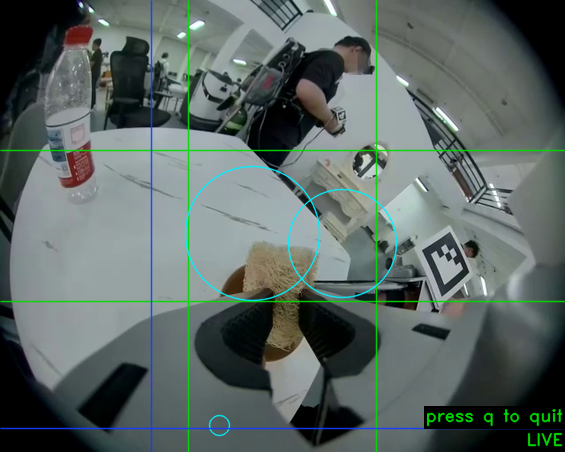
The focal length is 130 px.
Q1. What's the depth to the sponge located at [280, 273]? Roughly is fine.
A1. 9cm

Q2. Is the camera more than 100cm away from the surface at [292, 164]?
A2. yes

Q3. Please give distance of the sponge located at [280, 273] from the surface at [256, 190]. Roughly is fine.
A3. 30cm

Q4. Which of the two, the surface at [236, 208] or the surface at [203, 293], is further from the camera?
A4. the surface at [236, 208]

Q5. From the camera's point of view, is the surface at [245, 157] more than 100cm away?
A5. no

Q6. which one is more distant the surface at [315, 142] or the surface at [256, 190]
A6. the surface at [315, 142]

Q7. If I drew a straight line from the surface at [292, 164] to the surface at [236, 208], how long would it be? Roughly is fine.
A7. 229cm

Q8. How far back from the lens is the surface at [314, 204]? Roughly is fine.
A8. 213cm

